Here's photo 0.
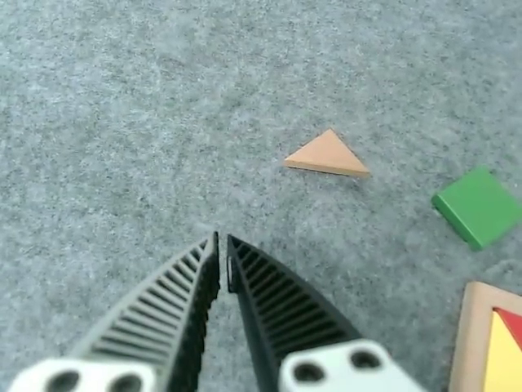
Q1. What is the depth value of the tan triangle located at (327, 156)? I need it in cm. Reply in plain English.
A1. It's roughly 19.5 cm from the lens.

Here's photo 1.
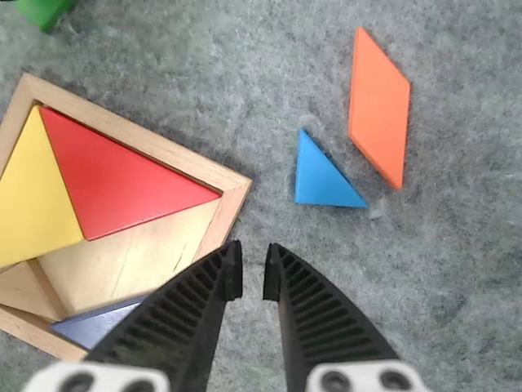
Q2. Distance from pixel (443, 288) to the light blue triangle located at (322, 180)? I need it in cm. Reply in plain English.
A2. Roughly 7.9 cm.

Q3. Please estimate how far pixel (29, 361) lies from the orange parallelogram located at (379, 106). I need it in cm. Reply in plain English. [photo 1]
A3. About 21.6 cm.

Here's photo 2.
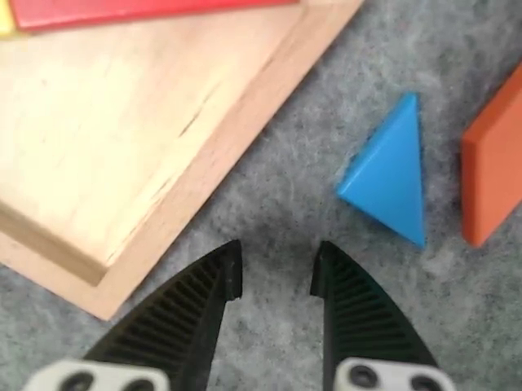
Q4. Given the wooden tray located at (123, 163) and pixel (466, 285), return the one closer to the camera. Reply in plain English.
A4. The wooden tray located at (123, 163) is closest.

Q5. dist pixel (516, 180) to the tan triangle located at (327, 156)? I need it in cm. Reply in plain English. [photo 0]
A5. Straight line: 9.9 cm.

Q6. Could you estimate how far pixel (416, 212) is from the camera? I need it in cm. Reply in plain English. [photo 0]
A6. The camera is 18.5 cm from pixel (416, 212).

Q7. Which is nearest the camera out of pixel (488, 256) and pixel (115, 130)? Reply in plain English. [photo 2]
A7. Looks like pixel (115, 130).

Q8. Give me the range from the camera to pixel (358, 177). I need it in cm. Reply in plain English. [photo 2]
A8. Close to 10.6 cm.

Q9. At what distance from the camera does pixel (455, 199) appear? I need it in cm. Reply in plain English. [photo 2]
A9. Maybe 11.7 cm.

